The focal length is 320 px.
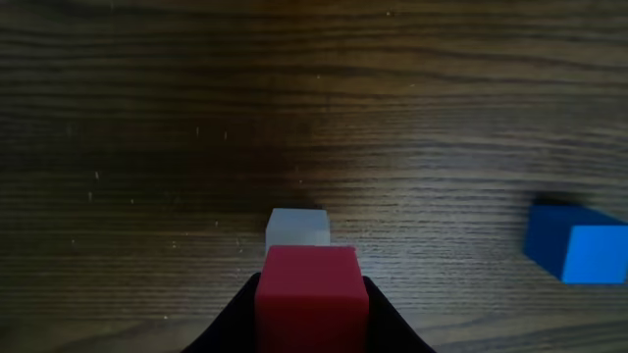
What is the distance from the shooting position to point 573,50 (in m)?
0.138

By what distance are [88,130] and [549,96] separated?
0.695 feet

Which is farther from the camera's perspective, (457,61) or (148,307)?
(148,307)

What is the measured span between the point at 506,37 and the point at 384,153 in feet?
0.236

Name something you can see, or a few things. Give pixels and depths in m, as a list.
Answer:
- white cube (296, 228): 0.130 m
- red cube (312, 293): 0.074 m
- blue cube (577, 244): 0.129 m

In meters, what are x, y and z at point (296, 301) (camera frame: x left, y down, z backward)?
(0.002, 0.029, -0.073)

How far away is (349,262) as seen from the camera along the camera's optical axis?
8.7 centimetres

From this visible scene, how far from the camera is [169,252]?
0.160m

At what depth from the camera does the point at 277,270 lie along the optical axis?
8.2 cm

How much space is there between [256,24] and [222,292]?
131 millimetres

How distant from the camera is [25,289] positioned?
16.5 centimetres

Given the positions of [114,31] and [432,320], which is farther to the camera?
[432,320]

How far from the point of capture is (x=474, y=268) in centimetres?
16.0

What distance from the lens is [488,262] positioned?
15.9 centimetres

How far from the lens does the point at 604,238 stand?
0.421ft

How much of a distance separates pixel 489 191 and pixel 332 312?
0.115m

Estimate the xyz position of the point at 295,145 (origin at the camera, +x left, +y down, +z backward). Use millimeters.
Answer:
(5, -15, -148)
